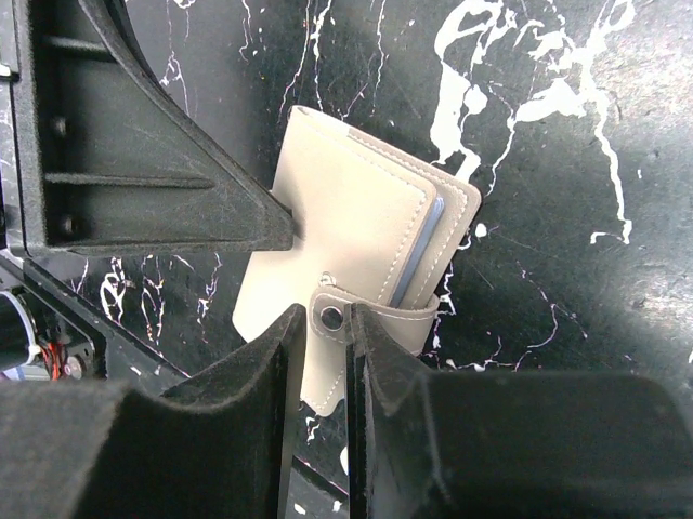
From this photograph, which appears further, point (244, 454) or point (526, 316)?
point (526, 316)

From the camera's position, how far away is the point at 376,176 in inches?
5.62

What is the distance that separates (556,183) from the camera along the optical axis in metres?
0.132

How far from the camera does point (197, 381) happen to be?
78 millimetres

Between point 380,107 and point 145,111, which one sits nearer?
point 145,111

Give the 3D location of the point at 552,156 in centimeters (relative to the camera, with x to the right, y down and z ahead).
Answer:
(6.4, -3.3, 13.1)

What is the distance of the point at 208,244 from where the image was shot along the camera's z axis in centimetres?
14.9

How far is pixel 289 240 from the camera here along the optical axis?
16.0 centimetres

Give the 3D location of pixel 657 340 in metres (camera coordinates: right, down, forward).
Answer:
(0.093, 0.023, 0.126)

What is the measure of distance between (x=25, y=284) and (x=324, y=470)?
30.4 cm

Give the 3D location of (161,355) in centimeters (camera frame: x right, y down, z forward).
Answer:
(-11.8, 5.8, 27.0)

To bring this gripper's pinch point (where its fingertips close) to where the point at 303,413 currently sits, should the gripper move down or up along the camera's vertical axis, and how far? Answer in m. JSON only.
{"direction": "down", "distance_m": 0.058}

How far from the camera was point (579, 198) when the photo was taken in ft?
0.424

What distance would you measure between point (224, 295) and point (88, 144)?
0.359ft

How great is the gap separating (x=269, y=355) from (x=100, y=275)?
0.822ft

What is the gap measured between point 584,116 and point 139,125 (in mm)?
137

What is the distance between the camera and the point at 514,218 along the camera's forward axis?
0.141m

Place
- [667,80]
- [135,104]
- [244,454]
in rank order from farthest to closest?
[135,104], [667,80], [244,454]

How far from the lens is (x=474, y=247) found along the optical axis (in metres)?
0.150

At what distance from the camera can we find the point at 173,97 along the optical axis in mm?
216

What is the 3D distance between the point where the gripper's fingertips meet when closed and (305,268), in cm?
2.6

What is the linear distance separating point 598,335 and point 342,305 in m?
0.084

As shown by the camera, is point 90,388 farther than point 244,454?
No

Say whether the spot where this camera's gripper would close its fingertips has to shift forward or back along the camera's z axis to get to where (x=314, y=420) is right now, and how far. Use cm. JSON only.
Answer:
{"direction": "forward", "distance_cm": 6.0}

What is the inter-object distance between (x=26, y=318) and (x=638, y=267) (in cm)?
40.0

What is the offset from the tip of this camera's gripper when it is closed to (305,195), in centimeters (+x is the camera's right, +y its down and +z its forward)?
(-0.8, -4.3, 1.4)

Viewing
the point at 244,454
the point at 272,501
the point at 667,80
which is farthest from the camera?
the point at 667,80
